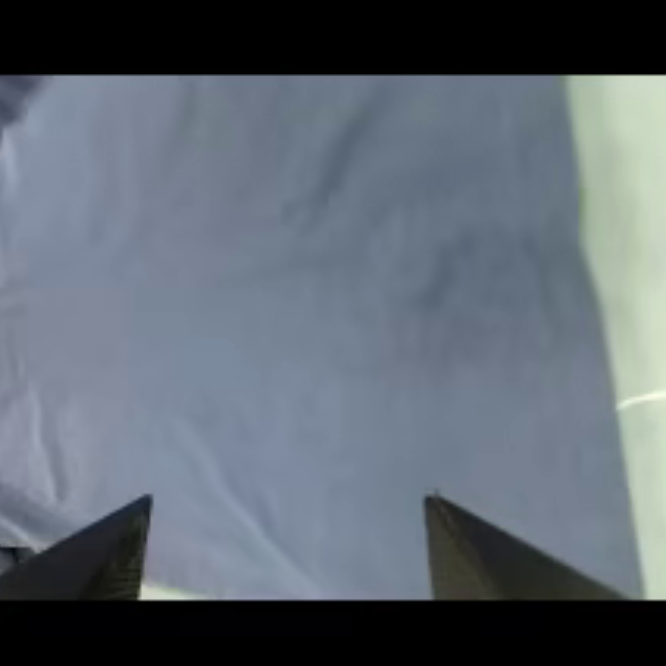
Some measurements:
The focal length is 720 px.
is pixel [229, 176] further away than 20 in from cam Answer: No
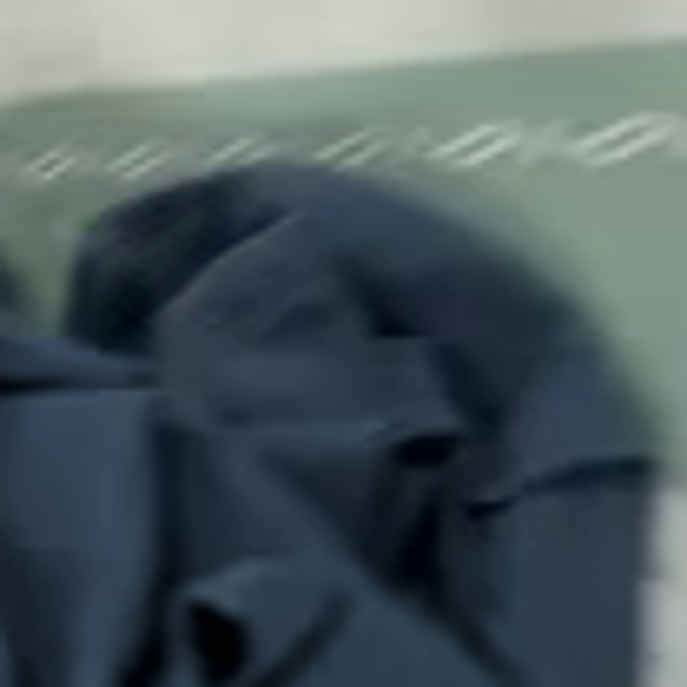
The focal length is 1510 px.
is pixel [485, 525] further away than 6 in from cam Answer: Yes
